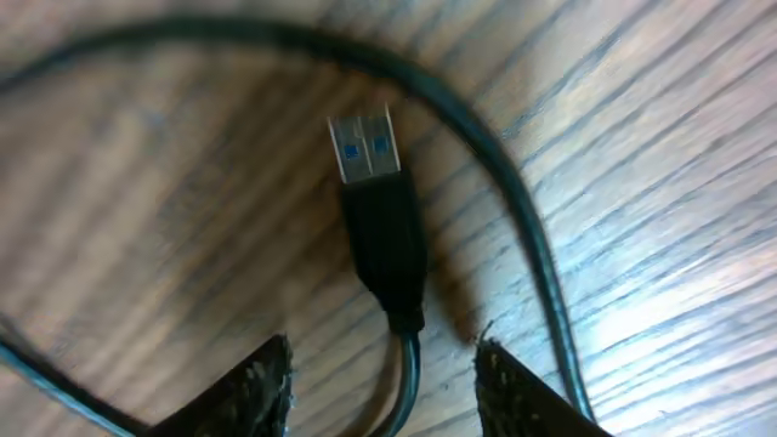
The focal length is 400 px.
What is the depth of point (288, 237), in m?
0.09
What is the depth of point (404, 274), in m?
0.09
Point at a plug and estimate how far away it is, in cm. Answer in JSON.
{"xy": [381, 211], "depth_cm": 8.4}
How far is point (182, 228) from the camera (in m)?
0.10
